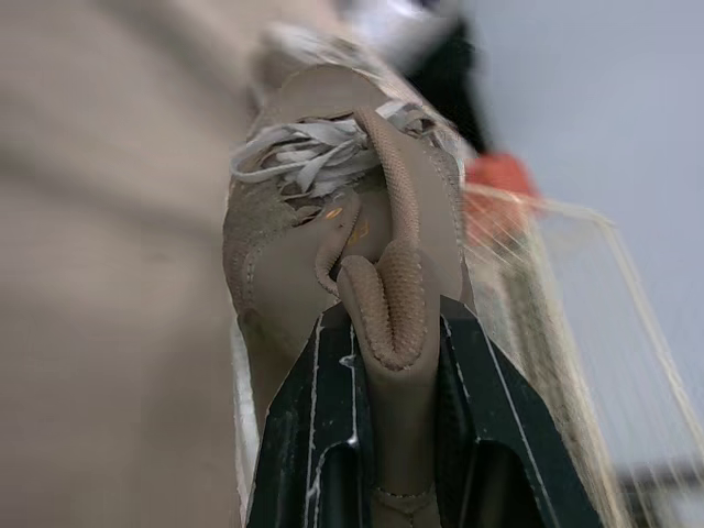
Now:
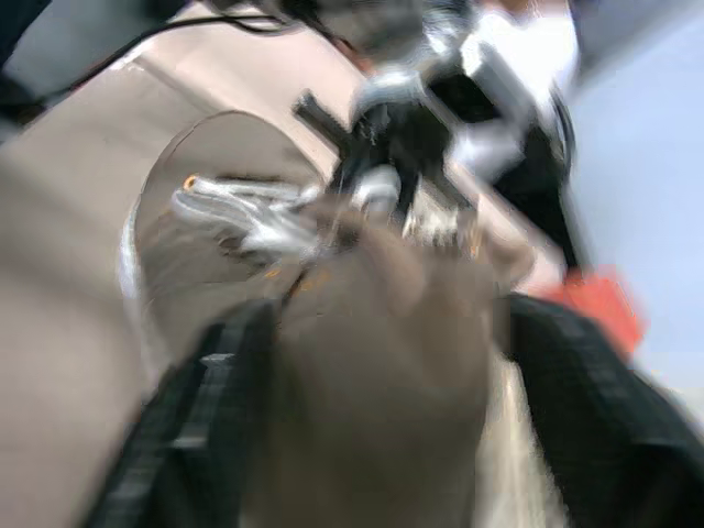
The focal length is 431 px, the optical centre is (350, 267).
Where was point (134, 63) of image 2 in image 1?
out of view
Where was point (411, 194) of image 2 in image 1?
moved
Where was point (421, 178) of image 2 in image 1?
moved
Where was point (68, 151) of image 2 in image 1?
out of view
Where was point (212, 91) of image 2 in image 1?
out of view
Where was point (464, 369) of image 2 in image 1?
moved
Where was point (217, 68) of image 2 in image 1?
out of view
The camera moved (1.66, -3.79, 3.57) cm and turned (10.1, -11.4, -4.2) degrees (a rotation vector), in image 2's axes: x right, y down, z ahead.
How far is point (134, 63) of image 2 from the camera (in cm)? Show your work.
Same point in image 1: out of view, so can't triangulate
Depth: about 36.5 cm
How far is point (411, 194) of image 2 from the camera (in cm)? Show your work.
Same point in image 1: it moved, so can't triangulate
Depth: about 21.1 cm
